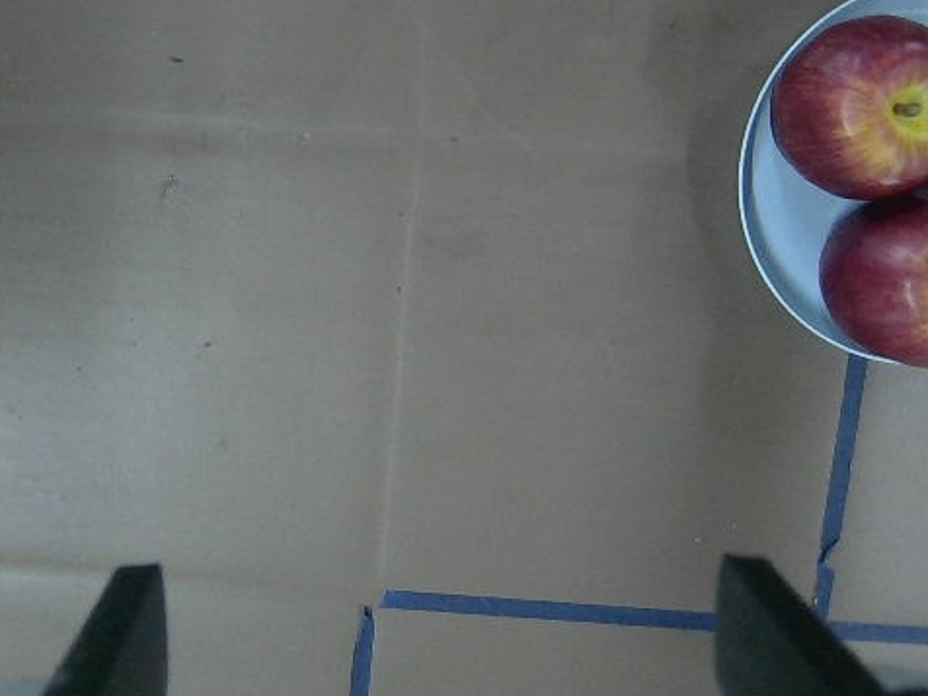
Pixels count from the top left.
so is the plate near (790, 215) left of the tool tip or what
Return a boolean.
false
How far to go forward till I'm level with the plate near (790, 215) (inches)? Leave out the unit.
11.2
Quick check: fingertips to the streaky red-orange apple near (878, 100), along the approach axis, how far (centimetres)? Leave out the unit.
22.2
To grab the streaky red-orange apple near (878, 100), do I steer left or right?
right
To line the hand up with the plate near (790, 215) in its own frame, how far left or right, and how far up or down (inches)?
7.4 to the right / 1.9 up
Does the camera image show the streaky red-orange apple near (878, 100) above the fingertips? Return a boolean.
true
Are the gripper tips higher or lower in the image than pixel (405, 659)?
higher
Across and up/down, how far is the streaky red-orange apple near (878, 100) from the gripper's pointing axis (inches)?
7.6 to the right / 3.9 up
